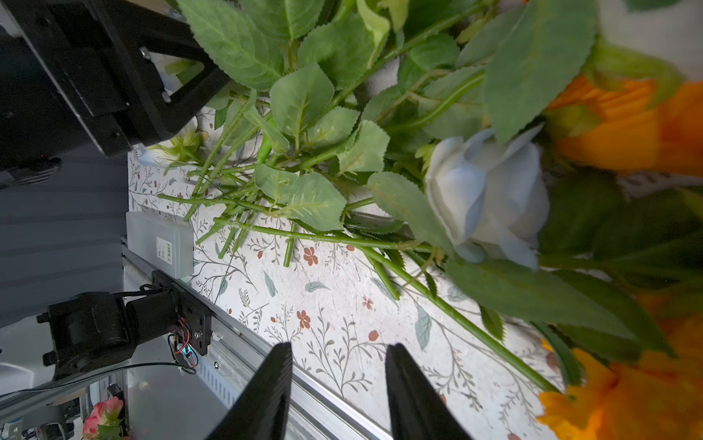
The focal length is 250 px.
Prompt: A stop to keep the white rose near (x=484, y=185) from being shoved away by the gripper should go on which side of the white rose near (x=484, y=185), left or right, in the camera's view?
Response: Right.

Prompt: If a perception system reported the white rose near (x=484, y=185)'s side relative to the gripper in the camera view with left and right swapped by a bug, which side would it report, left or right?
Response: Left.

